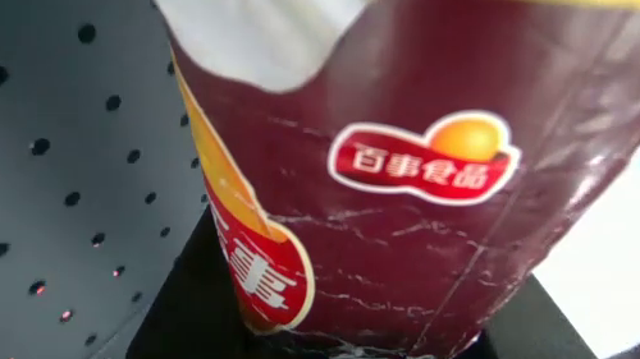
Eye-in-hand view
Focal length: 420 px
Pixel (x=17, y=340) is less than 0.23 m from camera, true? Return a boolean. true
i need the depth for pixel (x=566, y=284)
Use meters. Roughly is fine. ~0.29 m
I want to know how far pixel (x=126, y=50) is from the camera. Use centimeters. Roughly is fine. ~12 cm
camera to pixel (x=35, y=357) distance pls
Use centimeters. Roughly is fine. ~15 cm
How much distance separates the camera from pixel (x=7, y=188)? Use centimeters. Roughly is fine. ~11 cm
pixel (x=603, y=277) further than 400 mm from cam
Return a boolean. false
